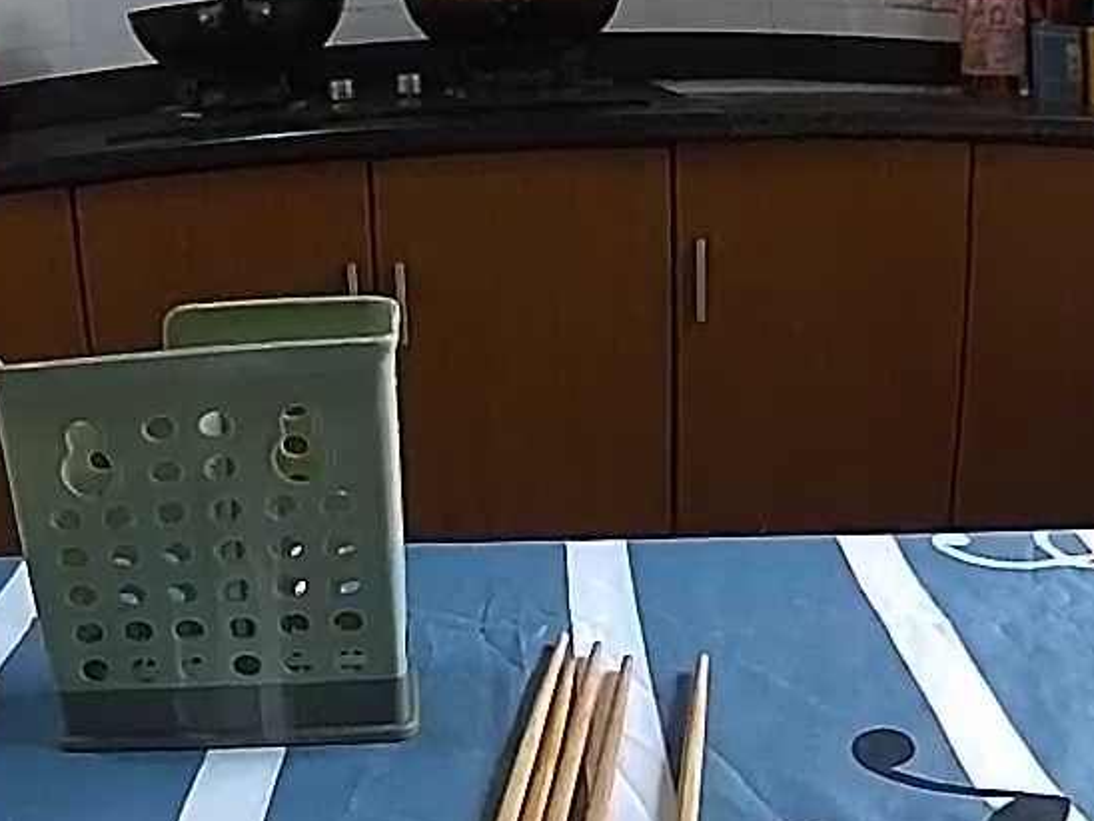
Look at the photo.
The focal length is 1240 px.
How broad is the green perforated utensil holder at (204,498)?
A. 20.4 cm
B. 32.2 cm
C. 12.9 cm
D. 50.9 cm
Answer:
C
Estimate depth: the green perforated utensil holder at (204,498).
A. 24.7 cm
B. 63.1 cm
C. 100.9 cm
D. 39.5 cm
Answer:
D
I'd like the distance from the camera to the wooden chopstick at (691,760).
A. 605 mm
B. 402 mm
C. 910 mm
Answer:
B
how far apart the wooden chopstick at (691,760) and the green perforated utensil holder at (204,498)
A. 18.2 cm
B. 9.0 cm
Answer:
A
